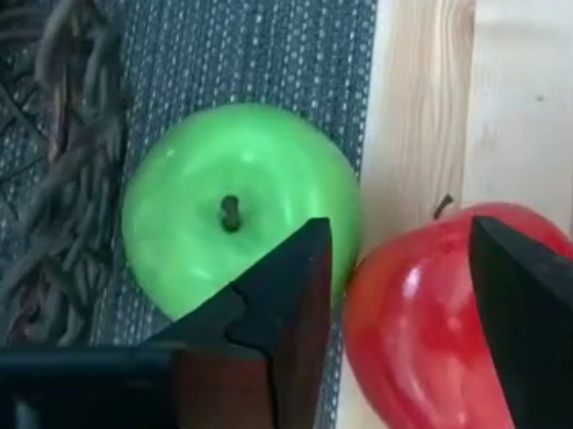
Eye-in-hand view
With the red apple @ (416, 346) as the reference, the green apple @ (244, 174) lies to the left in the picture.
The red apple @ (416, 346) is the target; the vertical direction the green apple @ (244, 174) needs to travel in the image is down.
